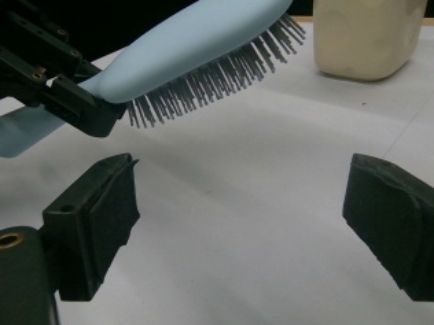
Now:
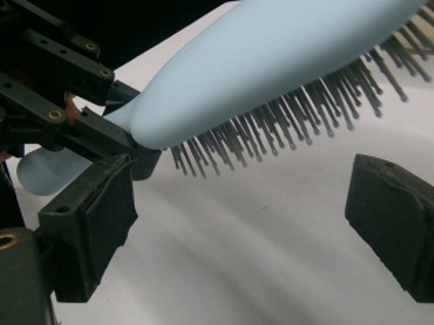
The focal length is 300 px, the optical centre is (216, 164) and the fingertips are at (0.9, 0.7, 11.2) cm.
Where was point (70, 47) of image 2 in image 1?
[45, 30]
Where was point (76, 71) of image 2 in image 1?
[50, 50]
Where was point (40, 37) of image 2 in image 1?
[20, 19]
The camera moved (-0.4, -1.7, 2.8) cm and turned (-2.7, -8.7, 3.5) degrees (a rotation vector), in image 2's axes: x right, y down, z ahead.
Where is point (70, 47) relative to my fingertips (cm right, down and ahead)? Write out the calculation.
Same point in image 1: (45, 30)
Lens distortion: small, but the shift is too small to rely on once the turn is undone
Estimated depth ~ 15.9 cm
Right of the camera = (x - centre x) * depth / focal length = (70 - 216) * 15.9 / 300 = -7.7 cm
Down from the camera = (y - centre y) * depth / focal length = (47 - 164) * 15.9 / 300 = -6.2 cm
From the fingertips = (right, down, depth) - fingertips = (-7.7, -6.2, 15.9) - (0.9, 0.7, 11.2) = (-8.6, -6.9, 4.7) cm
Between the fingers? no
